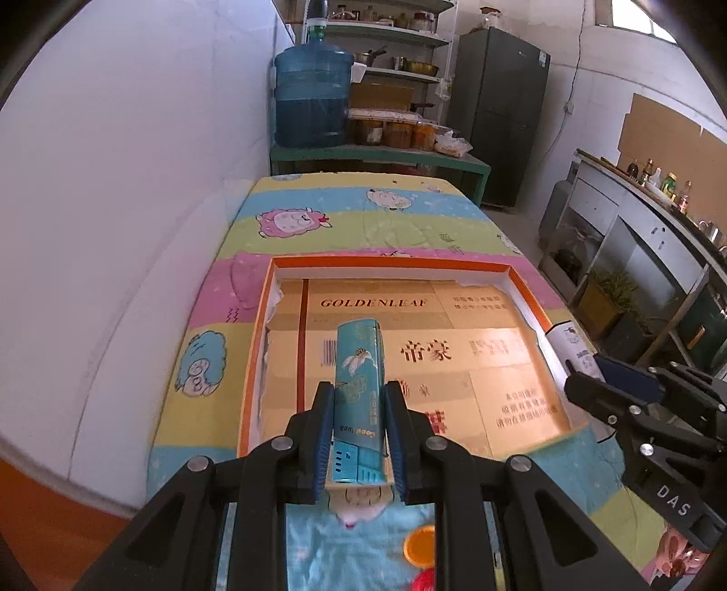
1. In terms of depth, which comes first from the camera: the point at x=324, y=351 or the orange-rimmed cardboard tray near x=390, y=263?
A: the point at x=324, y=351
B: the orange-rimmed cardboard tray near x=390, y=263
A
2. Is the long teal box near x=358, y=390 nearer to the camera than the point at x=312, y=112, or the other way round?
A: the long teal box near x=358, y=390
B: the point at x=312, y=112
A
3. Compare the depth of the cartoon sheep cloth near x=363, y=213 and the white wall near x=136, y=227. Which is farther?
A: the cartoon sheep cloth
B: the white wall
A
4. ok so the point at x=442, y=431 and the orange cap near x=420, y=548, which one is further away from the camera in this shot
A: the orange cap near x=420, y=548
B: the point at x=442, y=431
B
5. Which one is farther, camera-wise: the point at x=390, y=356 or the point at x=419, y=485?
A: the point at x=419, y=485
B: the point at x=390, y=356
B
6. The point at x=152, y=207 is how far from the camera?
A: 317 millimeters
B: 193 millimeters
B
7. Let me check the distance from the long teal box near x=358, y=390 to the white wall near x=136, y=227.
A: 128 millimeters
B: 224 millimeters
B
